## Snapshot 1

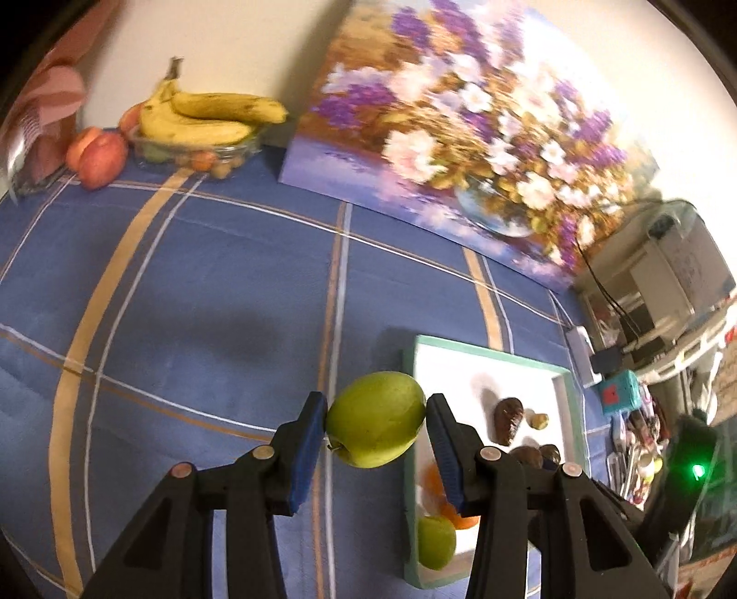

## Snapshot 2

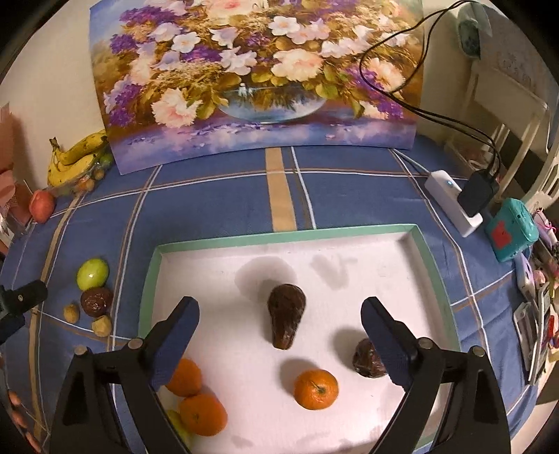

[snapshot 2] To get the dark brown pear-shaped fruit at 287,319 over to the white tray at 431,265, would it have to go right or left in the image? right
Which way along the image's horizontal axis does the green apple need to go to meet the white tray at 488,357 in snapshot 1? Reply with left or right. right
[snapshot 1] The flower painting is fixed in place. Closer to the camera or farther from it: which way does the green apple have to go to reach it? farther
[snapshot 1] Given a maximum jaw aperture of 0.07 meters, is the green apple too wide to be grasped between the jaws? no
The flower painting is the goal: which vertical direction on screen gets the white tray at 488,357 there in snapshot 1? up
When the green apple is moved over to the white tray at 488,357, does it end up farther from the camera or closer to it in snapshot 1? farther
